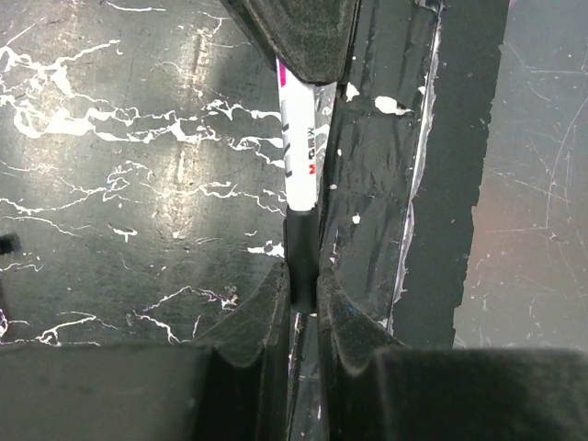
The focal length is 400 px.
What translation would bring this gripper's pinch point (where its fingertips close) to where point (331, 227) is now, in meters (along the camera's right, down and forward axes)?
(0.025, -0.014, 0.149)

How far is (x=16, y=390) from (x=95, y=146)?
28.1 cm

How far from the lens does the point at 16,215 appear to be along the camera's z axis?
0.28 m

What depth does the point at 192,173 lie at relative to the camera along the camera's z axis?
286mm

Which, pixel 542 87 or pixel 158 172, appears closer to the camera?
pixel 158 172

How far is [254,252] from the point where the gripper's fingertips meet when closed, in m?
0.14

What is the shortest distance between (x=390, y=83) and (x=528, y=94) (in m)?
0.12

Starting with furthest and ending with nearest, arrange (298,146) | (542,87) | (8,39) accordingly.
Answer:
(542,87), (8,39), (298,146)

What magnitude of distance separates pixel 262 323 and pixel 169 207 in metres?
0.21

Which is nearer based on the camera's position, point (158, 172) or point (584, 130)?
point (158, 172)

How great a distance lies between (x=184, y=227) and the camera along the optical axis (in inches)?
11.27

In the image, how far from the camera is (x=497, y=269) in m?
0.31

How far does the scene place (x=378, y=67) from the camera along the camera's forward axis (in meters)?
0.30

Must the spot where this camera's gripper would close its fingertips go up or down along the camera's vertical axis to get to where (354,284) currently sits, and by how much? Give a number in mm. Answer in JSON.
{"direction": "down", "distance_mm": 29}

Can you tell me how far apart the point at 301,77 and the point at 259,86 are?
19.3 cm

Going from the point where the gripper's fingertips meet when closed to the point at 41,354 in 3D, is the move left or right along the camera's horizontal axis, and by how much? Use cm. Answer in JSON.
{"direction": "left", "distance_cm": 2.5}

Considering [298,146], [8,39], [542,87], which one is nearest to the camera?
[298,146]

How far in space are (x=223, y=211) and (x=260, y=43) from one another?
0.19 metres

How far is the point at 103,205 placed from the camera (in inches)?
11.06

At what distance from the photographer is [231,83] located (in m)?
0.29

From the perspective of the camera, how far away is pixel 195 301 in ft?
0.94

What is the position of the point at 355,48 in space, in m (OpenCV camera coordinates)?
(0.046, -0.129, 0.296)

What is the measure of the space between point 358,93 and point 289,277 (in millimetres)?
209

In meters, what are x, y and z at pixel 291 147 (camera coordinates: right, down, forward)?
(-0.001, -0.022, 0.119)

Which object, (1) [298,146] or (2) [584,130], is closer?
(1) [298,146]

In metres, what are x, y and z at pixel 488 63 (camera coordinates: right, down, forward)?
(0.153, -0.123, 0.304)

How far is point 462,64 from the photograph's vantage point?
0.30 metres
